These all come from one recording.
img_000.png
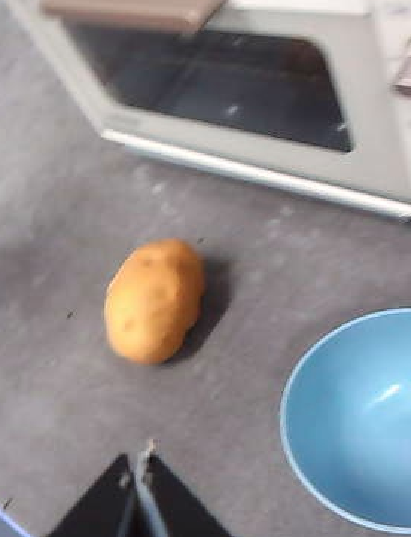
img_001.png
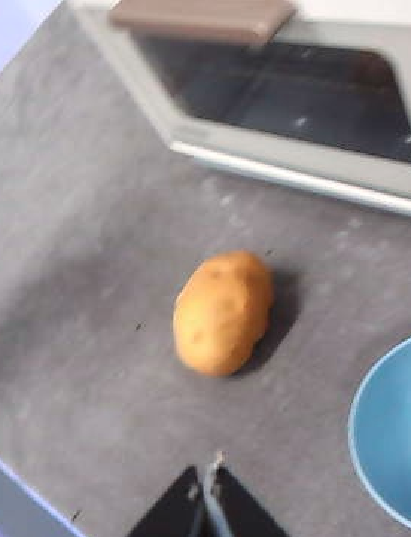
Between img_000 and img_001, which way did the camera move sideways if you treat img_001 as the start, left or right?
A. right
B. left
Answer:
A. right
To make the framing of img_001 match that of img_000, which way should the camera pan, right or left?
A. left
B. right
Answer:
B. right
